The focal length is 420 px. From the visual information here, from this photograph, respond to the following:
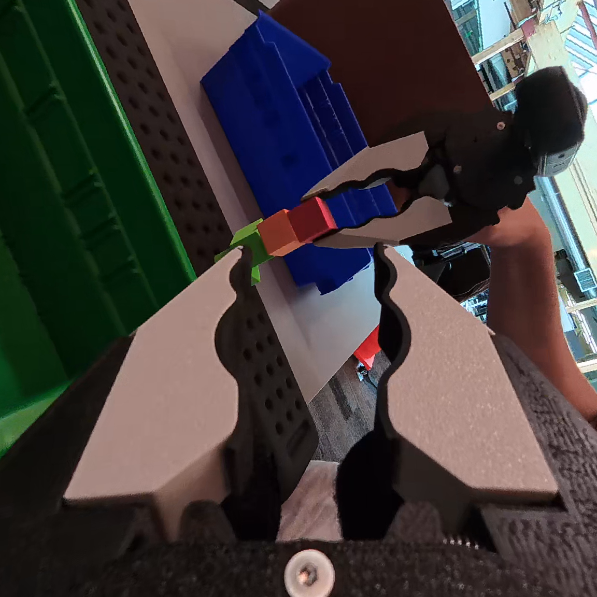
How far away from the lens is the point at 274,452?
12.69 inches

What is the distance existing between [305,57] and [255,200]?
0.723 ft

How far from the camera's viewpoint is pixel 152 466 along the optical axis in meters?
0.068

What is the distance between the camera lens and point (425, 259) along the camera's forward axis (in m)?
3.177

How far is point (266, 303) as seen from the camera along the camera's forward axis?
1.405 ft

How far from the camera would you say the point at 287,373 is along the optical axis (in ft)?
1.250

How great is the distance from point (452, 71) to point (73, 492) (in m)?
0.663

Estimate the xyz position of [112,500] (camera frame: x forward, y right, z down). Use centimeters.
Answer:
(6.4, -2.7, 3.0)

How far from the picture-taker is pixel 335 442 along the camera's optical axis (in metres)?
2.419

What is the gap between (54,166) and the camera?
21.7cm

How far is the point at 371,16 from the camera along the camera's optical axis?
59.1 cm

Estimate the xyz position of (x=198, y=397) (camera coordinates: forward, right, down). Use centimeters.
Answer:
(8.0, -1.8, 1.8)

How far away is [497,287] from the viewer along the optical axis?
384 mm

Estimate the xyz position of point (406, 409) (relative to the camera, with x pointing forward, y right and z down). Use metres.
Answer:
(0.076, 0.020, 0.020)
